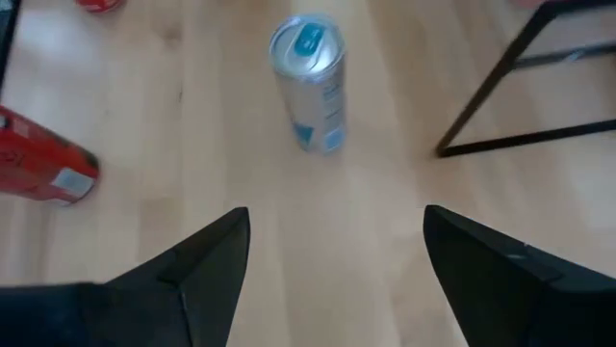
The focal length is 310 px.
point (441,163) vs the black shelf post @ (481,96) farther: point (441,163)
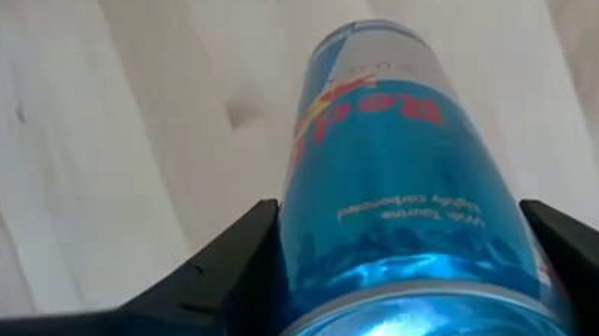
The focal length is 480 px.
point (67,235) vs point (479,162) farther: point (67,235)
